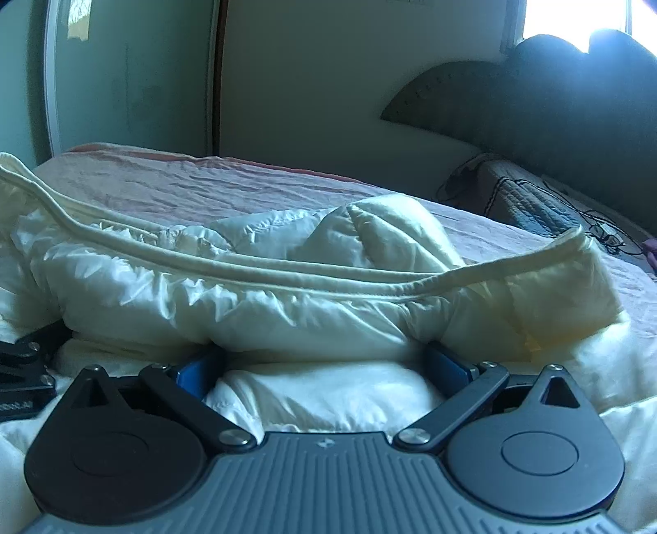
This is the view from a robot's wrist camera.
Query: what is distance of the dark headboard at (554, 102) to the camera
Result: I'd estimate 74.8 centimeters.
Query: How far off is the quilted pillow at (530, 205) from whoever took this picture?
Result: Roughly 54.7 centimeters from the viewpoint.
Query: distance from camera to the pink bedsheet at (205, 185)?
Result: About 29.0 centimeters.
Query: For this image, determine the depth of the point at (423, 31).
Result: It's roughly 78.6 centimeters from the lens.
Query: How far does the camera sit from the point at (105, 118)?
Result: Looks like 65.7 centimeters.
